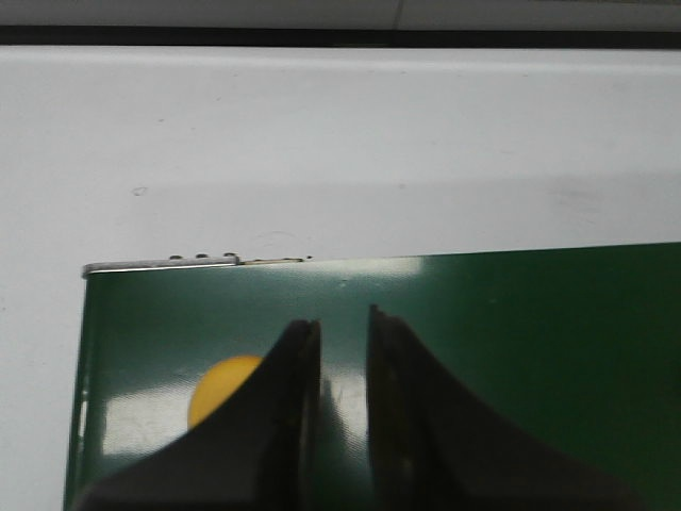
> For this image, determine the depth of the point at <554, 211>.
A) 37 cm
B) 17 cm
A
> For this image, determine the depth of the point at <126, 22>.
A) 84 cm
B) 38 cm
B
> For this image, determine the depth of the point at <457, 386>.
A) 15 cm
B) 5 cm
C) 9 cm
C
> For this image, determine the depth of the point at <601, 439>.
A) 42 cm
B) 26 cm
B
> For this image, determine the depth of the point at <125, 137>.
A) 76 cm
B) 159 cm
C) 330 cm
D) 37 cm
D
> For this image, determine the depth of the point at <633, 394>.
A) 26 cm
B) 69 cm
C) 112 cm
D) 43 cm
A
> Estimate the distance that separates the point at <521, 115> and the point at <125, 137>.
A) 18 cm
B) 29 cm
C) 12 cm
B
